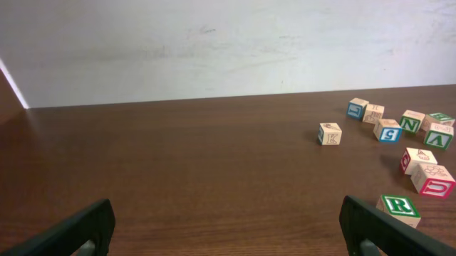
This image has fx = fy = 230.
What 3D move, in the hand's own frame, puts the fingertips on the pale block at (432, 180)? right: 26.0 centimetres, down: 11.6 centimetres, forward: 16.2 centimetres
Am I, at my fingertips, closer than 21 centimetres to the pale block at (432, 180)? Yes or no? no
